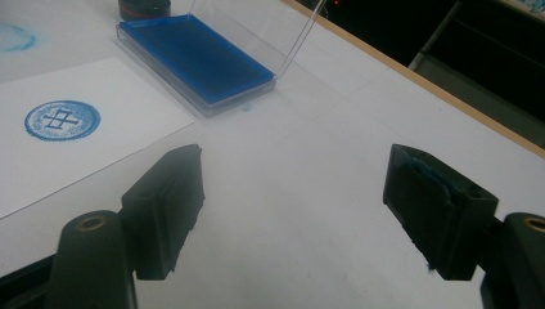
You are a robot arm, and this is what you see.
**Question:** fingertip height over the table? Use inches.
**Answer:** 3.0

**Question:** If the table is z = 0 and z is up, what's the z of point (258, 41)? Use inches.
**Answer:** 0.8

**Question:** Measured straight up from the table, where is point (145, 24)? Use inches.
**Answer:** 0.6

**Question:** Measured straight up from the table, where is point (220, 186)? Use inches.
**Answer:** 0.0

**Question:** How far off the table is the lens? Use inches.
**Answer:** 6.1

